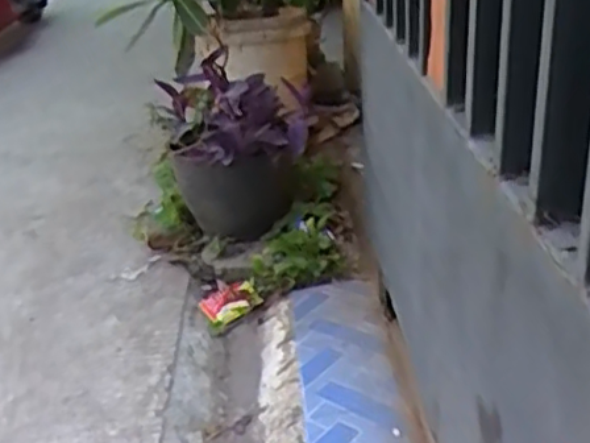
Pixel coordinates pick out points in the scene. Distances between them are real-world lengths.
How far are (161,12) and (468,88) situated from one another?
4.747ft

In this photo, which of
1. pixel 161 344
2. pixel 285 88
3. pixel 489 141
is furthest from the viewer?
pixel 285 88

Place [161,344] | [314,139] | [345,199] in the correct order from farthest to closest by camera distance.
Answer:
[314,139] > [345,199] > [161,344]

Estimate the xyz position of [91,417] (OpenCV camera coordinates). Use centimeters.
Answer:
(-32.4, 31.2, 125.7)

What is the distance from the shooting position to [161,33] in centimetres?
212.5

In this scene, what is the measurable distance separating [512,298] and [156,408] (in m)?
0.784

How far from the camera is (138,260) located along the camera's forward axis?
1721mm

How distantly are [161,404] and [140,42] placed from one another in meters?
1.136

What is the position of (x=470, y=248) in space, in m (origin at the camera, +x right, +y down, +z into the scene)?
(0.168, 0.026, 0.758)

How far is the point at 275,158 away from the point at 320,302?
0.285m

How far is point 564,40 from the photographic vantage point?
51.2 cm

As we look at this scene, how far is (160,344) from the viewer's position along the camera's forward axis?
145.5cm

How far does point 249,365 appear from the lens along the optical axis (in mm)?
1410

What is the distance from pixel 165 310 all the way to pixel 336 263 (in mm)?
356

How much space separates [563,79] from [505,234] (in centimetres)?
15.3

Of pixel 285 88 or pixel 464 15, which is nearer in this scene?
pixel 464 15

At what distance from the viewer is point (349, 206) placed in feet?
6.467

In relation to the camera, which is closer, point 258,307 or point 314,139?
point 258,307

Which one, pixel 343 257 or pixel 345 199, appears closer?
pixel 343 257

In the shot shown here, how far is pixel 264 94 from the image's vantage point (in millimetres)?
1768

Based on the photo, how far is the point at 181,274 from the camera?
1636mm

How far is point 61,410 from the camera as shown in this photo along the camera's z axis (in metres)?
1.317

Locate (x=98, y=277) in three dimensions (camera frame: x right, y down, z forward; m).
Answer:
(-0.425, 0.121, 1.700)
